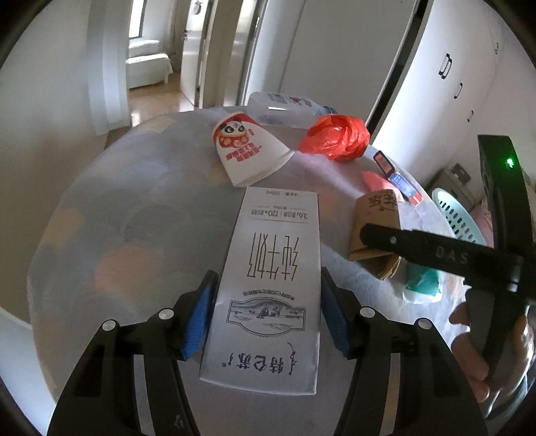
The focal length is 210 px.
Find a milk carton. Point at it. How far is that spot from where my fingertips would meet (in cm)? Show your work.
Where the fingertips would meet: at (268, 275), depth ≈ 13.1 cm
Milk carton: at (273, 278), depth ≈ 10.2 cm
Ahead = object depth - fingertip depth = 10.2 - 13.1 = -2.9 cm
Right of the fingertips ≈ 0.3 cm
Down from the fingertips ≈ -0.6 cm
Total distance = √(ahead² + right² + down²) = √((-2.9)² + 0.3² + (-0.6)²) = 3.0 cm
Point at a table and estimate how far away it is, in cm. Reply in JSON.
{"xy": [111, 215], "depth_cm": 15.1}
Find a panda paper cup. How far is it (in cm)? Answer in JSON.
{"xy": [250, 156], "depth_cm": 19.6}
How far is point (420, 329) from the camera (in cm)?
5.7
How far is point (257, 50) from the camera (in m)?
0.692
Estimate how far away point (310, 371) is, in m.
0.070
